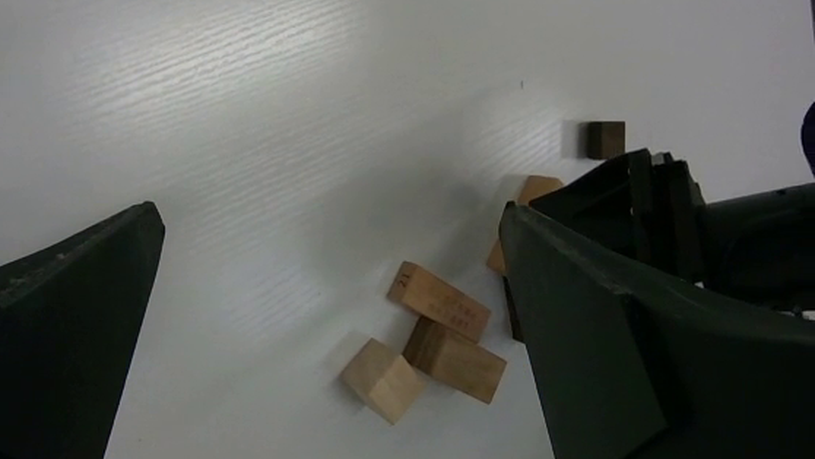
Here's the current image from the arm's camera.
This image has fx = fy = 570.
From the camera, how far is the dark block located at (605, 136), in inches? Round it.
About 17 inches from the camera.
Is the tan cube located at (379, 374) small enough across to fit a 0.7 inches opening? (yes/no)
no
